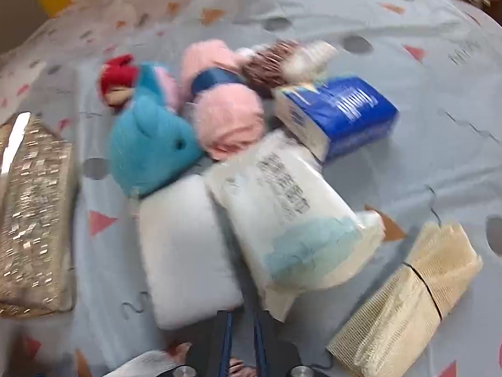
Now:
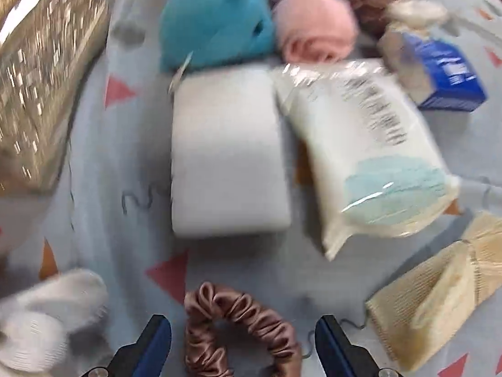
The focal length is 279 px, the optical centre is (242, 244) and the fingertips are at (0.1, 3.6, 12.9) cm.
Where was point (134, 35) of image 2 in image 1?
[100, 168]
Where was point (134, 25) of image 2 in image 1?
[98, 158]
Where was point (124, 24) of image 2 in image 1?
[90, 158]
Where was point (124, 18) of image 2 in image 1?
[88, 153]
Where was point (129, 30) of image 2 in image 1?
[95, 163]
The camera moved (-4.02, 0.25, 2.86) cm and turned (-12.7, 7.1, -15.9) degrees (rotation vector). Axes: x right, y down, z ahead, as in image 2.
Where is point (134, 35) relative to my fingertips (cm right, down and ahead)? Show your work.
In image 1: (100, 168)
Lens distortion: too large to triangulate
Depth ≈ 13.4 cm
Right of the camera ≈ -7.0 cm
Down from the camera ≈ -13.6 cm
From the fingertips = (right, down, depth) - fingertips = (-7.0, -13.6, 13.4) - (0.1, 3.6, 12.9) = (-7.1, -17.2, 0.5) cm
Between the fingers? no
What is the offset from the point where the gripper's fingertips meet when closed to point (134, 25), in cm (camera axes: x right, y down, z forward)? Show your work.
In image 1: (98, 158)
Lens distortion: too large to triangulate
Depth ≈ 13.5 cm
Right of the camera ≈ -7.2 cm
Down from the camera ≈ -14.8 cm
From the fingertips = (right, down, depth) - fingertips = (-7.2, -14.8, 13.5) - (0.1, 3.6, 12.9) = (-7.3, -18.4, 0.6) cm
Between the fingers? no
